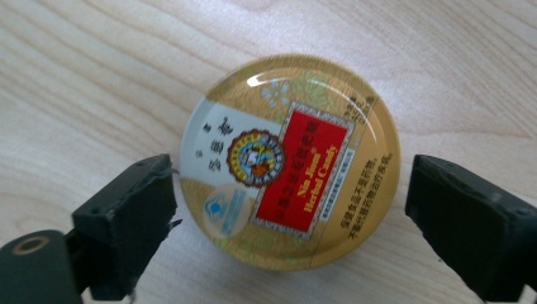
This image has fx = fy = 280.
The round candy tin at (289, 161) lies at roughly 8.5 cm from the camera.
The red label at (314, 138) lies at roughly 8.4 cm from the camera.
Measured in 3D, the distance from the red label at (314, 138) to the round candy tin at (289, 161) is 1.0 cm.
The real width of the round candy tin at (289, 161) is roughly 6.8 cm.
